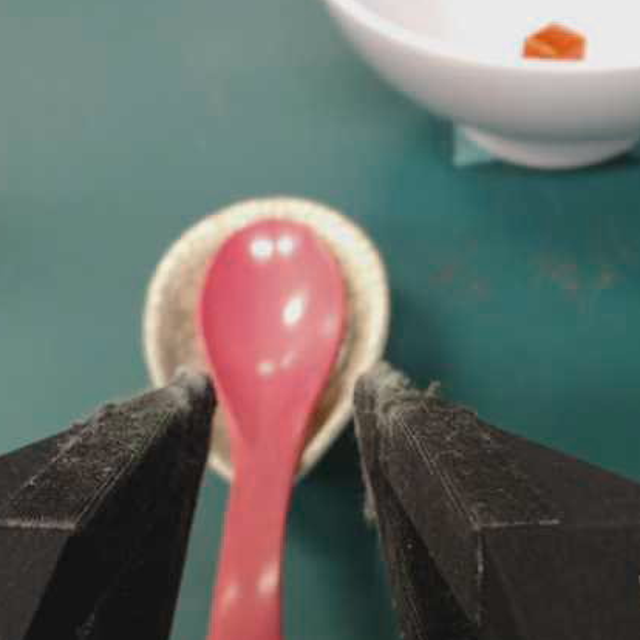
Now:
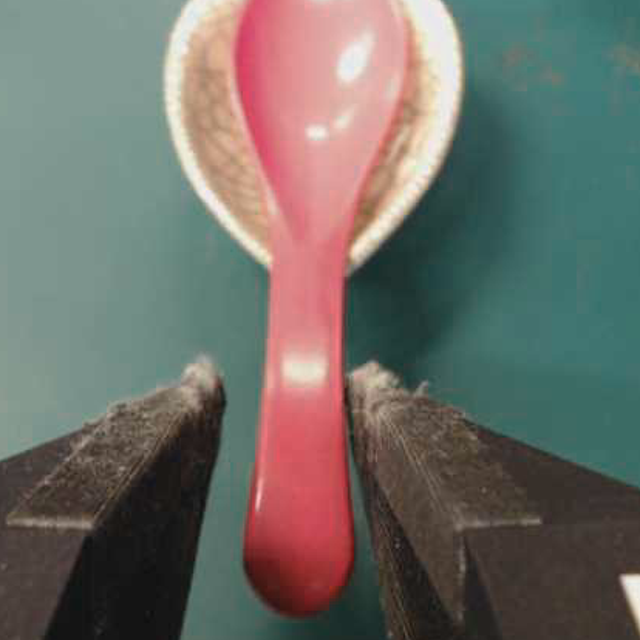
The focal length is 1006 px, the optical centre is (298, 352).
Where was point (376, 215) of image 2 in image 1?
[325, 422]
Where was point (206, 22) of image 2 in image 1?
[177, 273]
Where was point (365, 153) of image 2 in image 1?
[311, 376]
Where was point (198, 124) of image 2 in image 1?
[173, 360]
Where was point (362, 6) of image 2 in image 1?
[306, 251]
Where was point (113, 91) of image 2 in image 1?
[113, 327]
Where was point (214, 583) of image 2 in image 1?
out of view
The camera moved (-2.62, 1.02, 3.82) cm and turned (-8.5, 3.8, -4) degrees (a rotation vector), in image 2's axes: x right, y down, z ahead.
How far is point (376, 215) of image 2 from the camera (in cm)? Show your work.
In image 1: (325, 422)
Lens distortion: small
Without the rotation = (325, 422) rotated by (8.5, -3.8, 4) degrees = (258, 272)
Shift in x = 258 − 376 = -118 px
Pixels from centre = 258 − 298 = -40 px
Depth = (focal length × move right − pixels from centre × move ahead) / shift = (1006 × (-2.62) − (-40) × 3.82) / (-118) = (-2635.72 − (-152.8)) / (-118) = -2482.92 / (-118) = 21.0 cm
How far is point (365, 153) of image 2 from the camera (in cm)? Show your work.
In image 1: (311, 376)
Lens distortion: small
Without the rotation = (311, 376) rotated by (8.5, -3.8, 4) degrees = (248, 225)
Shift in x = 248 − 365 = -117 px
Pixels from centre = 248 − 298 = -50 px
Depth = (focal length × move right − pixels from centre × move ahead) / shift = (1006 × (-2.62) − (-50) × 3.82) / (-117) = (-2635.72 − (-191)) / (-117) = -2444.72 / (-117) = 20.9 cm
